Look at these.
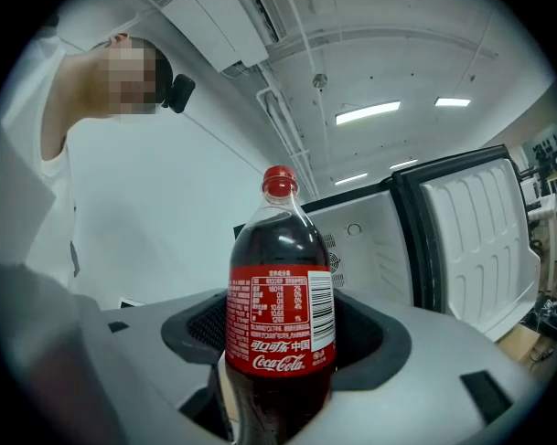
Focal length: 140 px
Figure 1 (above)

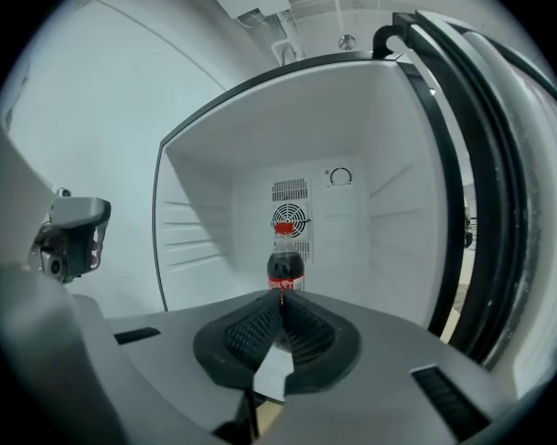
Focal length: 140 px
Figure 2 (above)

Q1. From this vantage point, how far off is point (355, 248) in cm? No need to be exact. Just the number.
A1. 27

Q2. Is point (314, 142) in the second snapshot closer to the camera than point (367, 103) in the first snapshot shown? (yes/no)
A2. Yes

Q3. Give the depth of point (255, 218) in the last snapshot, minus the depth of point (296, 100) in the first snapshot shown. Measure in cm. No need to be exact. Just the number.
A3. -170

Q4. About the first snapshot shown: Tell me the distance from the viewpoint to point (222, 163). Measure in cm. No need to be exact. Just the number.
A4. 106

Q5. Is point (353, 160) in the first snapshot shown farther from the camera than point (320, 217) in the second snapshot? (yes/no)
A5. Yes

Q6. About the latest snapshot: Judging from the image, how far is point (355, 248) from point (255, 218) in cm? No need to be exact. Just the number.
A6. 25

